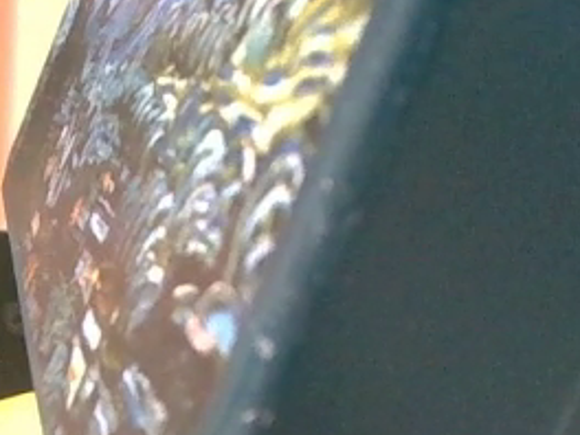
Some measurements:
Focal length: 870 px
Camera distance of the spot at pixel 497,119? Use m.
It's about 0.047 metres away.

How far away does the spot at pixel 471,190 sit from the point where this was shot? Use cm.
4.7 centimetres, roughly.

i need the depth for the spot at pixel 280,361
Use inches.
Looks like 1.8 inches.

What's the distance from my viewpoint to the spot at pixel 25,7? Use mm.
765 millimetres.

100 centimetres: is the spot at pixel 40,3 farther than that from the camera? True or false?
False.

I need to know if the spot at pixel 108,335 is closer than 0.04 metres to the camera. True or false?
False.

